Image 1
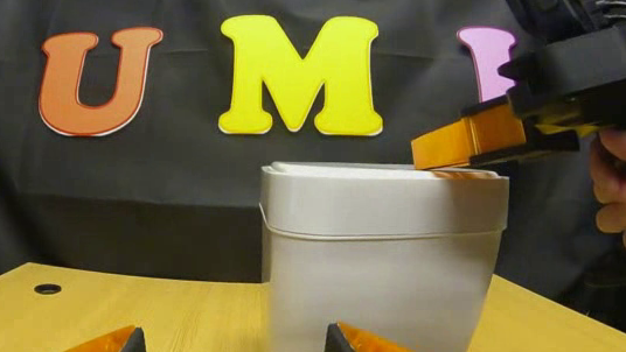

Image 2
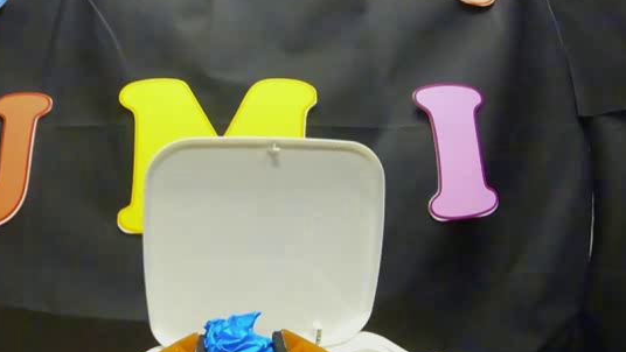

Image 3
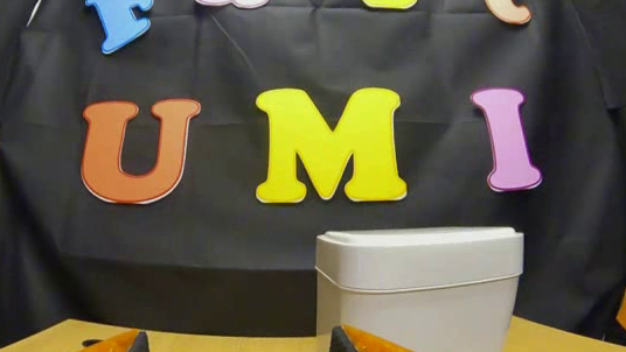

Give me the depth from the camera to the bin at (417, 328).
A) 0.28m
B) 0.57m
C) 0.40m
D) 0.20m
A

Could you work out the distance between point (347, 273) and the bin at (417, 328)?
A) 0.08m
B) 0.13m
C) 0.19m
A

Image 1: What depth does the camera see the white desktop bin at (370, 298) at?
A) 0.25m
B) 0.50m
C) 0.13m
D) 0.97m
A

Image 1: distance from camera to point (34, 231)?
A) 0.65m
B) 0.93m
A

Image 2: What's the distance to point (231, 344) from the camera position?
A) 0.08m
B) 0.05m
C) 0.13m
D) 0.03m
C

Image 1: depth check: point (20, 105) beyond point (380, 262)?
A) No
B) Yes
B

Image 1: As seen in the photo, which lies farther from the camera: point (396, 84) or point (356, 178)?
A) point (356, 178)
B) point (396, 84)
B

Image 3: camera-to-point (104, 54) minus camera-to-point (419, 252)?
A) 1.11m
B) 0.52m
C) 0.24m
B

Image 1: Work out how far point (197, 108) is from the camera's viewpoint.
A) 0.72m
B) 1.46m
A

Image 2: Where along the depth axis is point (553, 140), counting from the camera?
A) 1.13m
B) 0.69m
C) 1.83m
B

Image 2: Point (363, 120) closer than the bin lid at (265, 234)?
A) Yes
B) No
B

